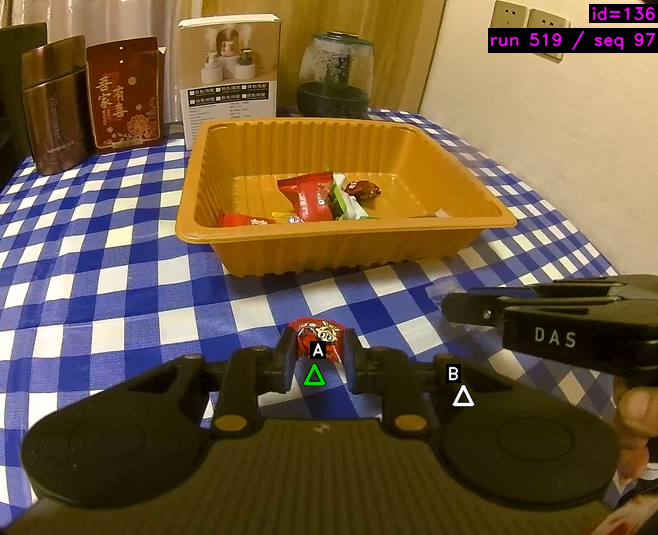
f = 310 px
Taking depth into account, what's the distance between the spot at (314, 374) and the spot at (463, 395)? ~13.0 cm
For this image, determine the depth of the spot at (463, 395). ~6.7 cm
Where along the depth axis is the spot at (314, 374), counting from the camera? ~18.5 cm
